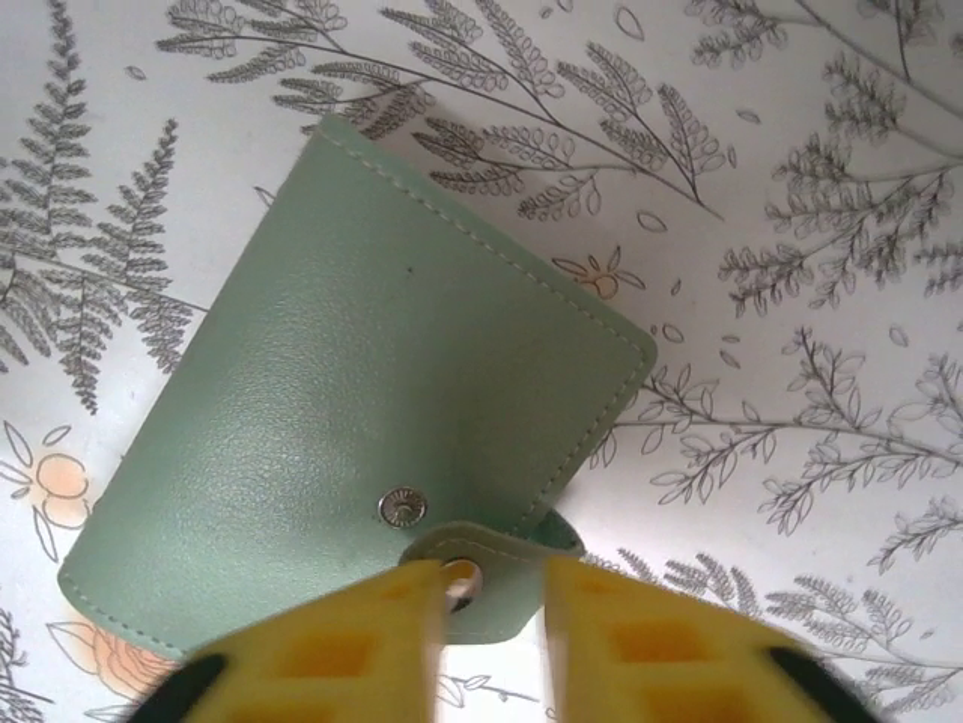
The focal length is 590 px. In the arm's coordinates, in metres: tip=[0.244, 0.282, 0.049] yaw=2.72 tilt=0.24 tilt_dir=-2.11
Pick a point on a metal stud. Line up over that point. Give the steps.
Metal stud: pixel (402, 508)
Where the gripper would land: (491, 565)
Offset right in the image ≈ -0.016 m
Offset up in the image ≈ 0.006 m
Image right, in the arm's axes = (cos(yaw), sin(yaw)) = (cos(2.72), sin(2.72)) = (-0.912, 0.409)
Image up, in the arm's axes = (-sin(yaw), cos(yaw)) = (-0.409, -0.912)
Move = offset right * image right + offset up * image up = -0.016 * (-0.912, 0.409) + 0.006 * (-0.409, -0.912) = (0.012, -0.012) m
Target = tip + move = (0.244, 0.282) + (0.012, -0.012) = (0.256, 0.270) m
Length of the move = sqrt(0.012^2 + (-0.012)^2) = 0.017 m
Lined up already (within 0.02 m)? 0.017 < 0.02, so yes
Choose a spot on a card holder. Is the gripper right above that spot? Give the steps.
Card holder: pixel (393, 390)
Where the gripper would land: (491, 565)
Offset right in the image ≈ -0.017 m
Offset up in the image ≈ 0.028 m
Image right, in the arm's axes = (cos(yaw), sin(yaw)) = (cos(2.72), sin(2.72)) = (-0.912, 0.409)
Image up, in the arm's axes = (-sin(yaw), cos(yaw)) = (-0.409, -0.912)
Move = offset right * image right + offset up * image up = -0.017 * (-0.912, 0.409) + 0.028 * (-0.409, -0.912) = (0.004, -0.032) m
Target = tip + move = (0.244, 0.282) + (0.004, -0.032) = (0.248, 0.250) m
Length of the move = sqrt(0.004^2 + (-0.032)^2) = 0.032 m
Lined up (within 0.02 m)? 0.032 >= 0.02, so no
